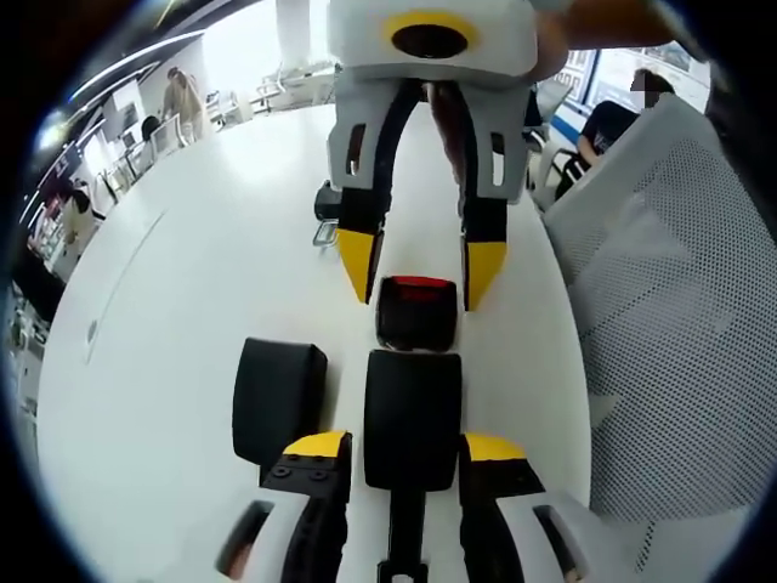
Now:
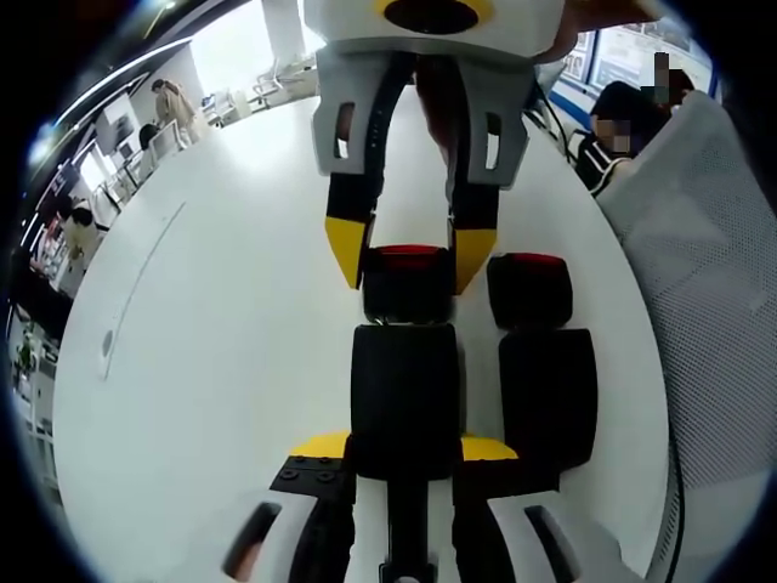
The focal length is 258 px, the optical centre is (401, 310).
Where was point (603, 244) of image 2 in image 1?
[536, 263]
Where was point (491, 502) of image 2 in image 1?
on the gripper
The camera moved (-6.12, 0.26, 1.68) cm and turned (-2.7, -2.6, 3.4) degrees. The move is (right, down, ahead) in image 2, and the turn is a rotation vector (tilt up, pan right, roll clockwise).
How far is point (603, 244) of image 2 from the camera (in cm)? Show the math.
Same point in image 1: (536, 263)
Lens distortion: too large to triangulate
Depth ~ 17.7 cm
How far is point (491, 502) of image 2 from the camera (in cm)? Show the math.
Same point in image 1: it moves with the camera, so can't triangulate
Depth ~ 5.5 cm
